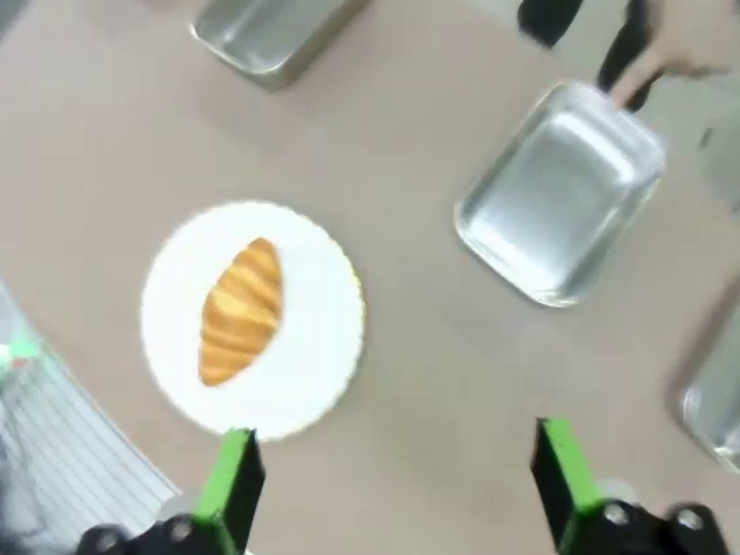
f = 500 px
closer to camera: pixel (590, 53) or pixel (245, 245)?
pixel (245, 245)

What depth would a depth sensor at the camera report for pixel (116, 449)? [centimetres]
64.0 cm

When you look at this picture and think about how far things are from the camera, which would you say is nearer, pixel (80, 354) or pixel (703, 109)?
pixel (80, 354)

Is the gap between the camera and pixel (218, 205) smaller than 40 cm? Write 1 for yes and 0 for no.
0

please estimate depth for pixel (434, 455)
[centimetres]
44.0 cm

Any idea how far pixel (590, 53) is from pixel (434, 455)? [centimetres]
138.0 cm

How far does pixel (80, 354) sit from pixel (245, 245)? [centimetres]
24.0 cm

